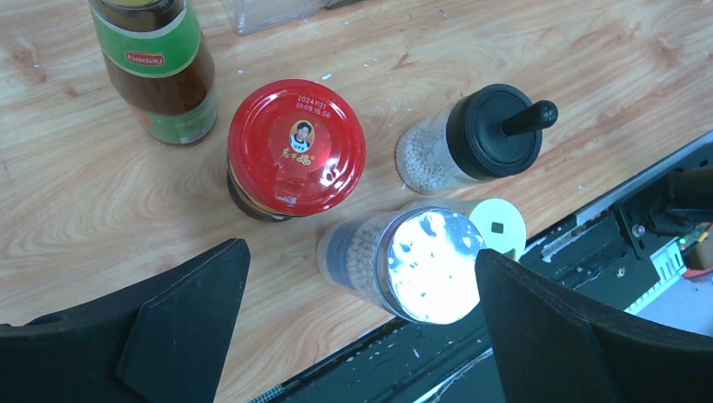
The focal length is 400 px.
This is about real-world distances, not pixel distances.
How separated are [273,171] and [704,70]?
23.53 inches

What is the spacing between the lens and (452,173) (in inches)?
11.13

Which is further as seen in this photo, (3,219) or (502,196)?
(502,196)

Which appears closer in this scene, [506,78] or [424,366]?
[424,366]

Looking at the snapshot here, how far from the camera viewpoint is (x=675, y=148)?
1.540 ft

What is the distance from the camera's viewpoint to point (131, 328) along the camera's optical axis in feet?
0.252

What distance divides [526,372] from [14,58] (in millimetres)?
352

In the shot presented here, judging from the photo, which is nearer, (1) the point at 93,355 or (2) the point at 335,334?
(1) the point at 93,355

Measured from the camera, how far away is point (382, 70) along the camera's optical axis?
355 mm

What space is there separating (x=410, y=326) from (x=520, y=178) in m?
0.183

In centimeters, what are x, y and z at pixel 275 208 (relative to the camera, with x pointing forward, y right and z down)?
(18.3, -3.7, 0.3)

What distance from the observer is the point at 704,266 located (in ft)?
1.523

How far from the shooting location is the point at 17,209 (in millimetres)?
263

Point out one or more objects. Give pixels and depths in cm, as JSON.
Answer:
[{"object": "pale-yellow-capped jar", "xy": [501, 224], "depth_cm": 25.3}, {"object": "yellow-green-capped sauce bottle", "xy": [152, 62], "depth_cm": 16.7}, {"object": "silver-capped jar", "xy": [426, 265], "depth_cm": 18.7}, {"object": "red-lidded jar", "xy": [297, 146], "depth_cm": 18.6}, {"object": "black domed-cap jar", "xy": [490, 133], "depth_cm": 25.3}]

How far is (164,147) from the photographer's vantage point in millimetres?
294

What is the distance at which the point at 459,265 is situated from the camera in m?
0.192

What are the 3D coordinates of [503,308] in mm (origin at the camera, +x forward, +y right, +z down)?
(117, 44, 32)

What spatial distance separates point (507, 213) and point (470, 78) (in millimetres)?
181
